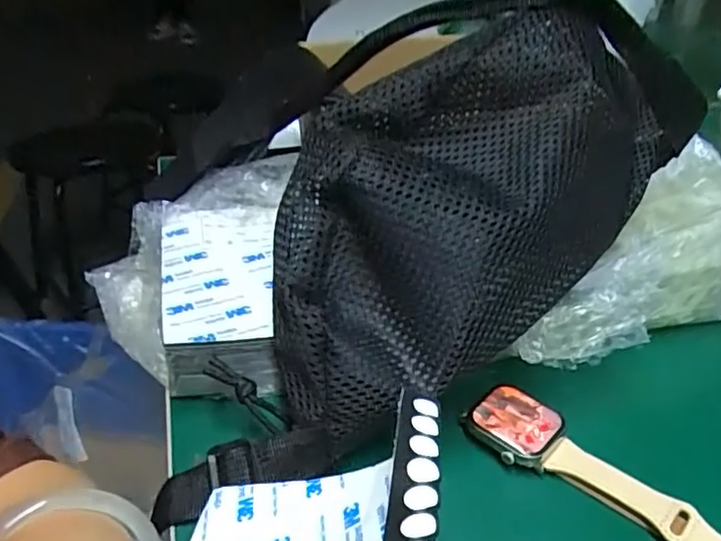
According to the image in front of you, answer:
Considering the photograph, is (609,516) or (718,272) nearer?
(609,516)

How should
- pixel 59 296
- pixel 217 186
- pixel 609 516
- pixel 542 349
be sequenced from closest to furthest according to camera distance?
1. pixel 609 516
2. pixel 542 349
3. pixel 217 186
4. pixel 59 296

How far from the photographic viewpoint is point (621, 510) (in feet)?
0.771

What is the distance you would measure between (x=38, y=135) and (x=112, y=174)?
0.147m

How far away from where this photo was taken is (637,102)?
0.338 meters

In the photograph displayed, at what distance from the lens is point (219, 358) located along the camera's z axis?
277mm

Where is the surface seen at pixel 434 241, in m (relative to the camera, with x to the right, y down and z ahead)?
(0.029, -0.011, 0.234)

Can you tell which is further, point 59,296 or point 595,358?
point 59,296

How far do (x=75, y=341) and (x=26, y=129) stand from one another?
0.464m

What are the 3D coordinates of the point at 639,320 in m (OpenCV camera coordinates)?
(0.128, 0.023, 0.266)

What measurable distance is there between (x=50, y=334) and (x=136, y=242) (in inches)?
34.29

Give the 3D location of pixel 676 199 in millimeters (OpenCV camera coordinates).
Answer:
(193, -42, 361)

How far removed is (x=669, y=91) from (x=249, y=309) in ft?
0.838

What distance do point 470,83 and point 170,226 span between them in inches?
7.34

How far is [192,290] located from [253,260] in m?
0.039

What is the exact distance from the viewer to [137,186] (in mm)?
1322

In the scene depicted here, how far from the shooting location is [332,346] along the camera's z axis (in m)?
0.234

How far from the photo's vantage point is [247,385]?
274 millimetres

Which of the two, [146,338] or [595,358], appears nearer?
[595,358]

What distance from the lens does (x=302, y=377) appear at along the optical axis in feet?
0.792

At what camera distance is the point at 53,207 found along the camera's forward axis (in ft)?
4.554

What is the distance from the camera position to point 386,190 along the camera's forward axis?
0.235 meters

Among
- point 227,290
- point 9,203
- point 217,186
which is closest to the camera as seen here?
point 227,290
